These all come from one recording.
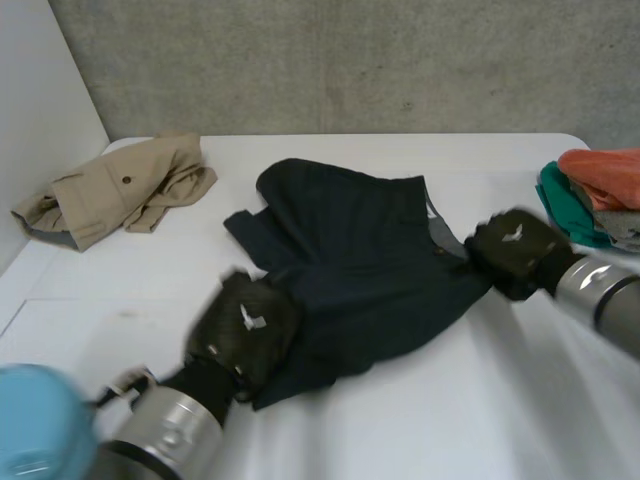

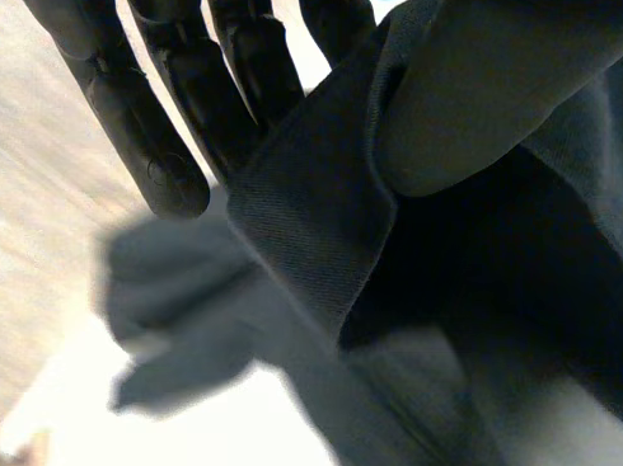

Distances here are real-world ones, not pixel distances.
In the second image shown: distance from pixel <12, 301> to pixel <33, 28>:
37.7 centimetres
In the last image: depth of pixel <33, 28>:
67.3 centimetres
